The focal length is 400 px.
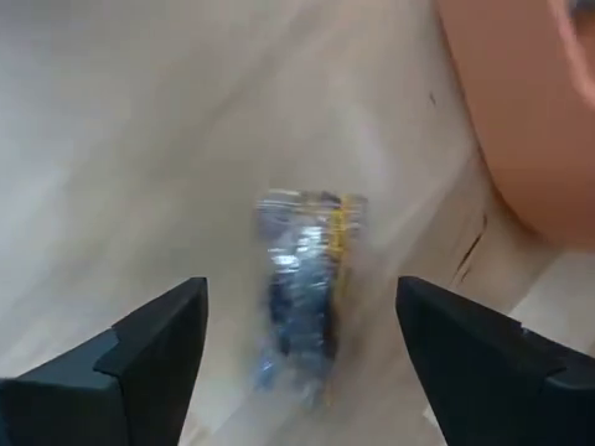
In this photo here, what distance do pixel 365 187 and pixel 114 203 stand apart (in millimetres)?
82

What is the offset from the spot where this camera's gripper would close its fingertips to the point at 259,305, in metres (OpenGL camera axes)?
(-0.015, -0.007, -0.019)

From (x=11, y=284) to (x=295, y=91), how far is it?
111 millimetres

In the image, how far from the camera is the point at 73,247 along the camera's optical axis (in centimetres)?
12.4

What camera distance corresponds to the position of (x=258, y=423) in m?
0.13

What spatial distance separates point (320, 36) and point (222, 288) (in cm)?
8.9

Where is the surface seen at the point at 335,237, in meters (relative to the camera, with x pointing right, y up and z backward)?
(0.012, -0.005, -0.130)

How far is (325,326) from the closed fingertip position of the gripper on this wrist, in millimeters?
23

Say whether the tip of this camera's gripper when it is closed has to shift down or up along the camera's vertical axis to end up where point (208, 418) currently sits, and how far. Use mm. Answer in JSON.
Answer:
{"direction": "down", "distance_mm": 43}

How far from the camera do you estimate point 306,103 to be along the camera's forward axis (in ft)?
0.44

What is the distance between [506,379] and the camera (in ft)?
0.22

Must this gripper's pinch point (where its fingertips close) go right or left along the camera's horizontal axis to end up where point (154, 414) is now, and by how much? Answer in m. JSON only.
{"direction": "left", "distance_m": 0.028}

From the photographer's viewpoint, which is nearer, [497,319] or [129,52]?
[497,319]

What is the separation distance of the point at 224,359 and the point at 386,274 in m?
0.06

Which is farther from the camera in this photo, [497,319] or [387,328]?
[387,328]

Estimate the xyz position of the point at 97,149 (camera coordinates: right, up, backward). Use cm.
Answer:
(-6.5, 2.4, -12.6)

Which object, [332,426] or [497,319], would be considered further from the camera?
[332,426]

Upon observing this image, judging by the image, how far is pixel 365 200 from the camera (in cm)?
13.4

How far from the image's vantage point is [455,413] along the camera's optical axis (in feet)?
0.27

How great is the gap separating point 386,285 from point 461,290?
26mm

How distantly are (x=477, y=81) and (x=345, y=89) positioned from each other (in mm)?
41

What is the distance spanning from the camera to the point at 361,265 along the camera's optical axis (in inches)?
5.23

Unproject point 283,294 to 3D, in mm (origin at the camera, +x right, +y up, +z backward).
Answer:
(-5, -23, -127)

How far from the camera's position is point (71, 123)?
0.411ft

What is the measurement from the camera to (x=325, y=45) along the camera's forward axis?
0.14 m
